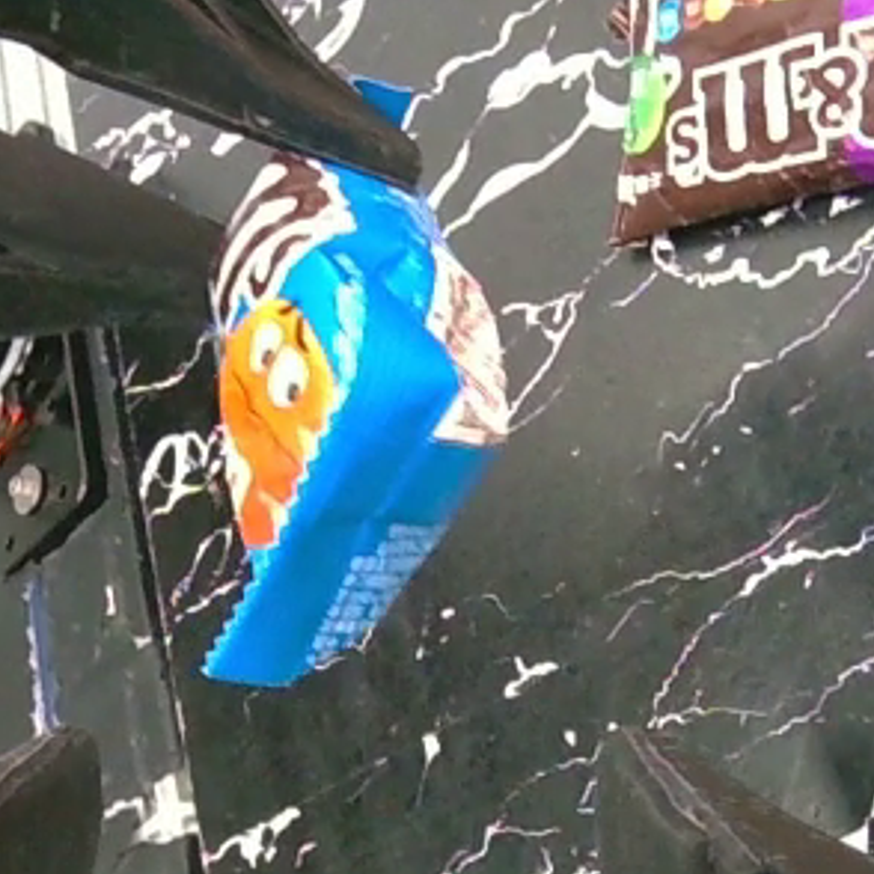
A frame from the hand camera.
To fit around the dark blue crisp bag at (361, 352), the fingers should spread 3.7 centimetres.
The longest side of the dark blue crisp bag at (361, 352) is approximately 6.7 centimetres.
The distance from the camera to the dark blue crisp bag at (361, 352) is 13.5 centimetres.
